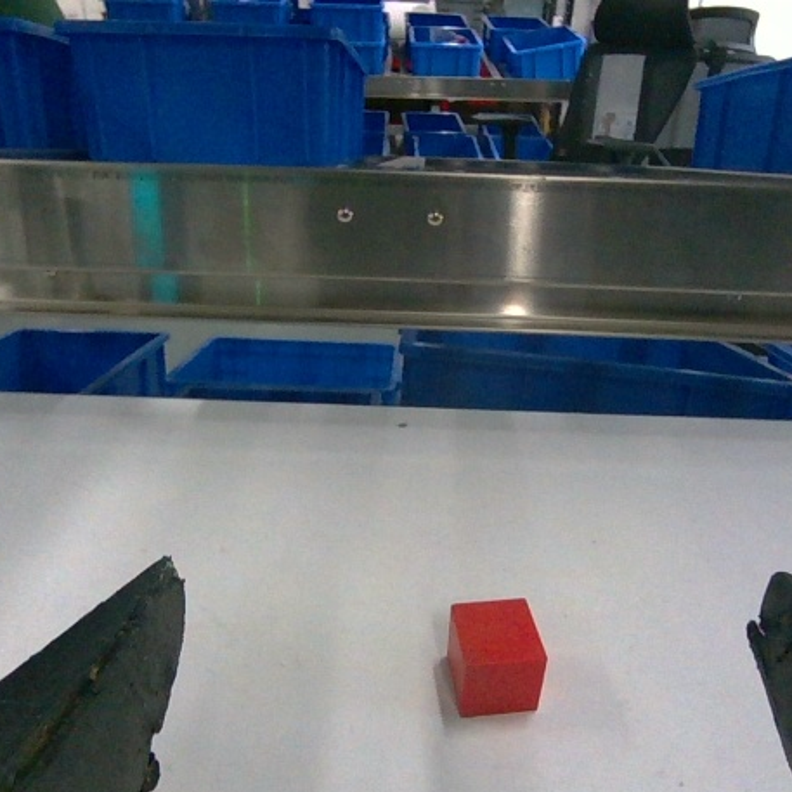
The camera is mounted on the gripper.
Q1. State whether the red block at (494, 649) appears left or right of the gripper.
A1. right

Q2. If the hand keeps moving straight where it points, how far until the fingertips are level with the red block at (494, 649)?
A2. 5.3 in

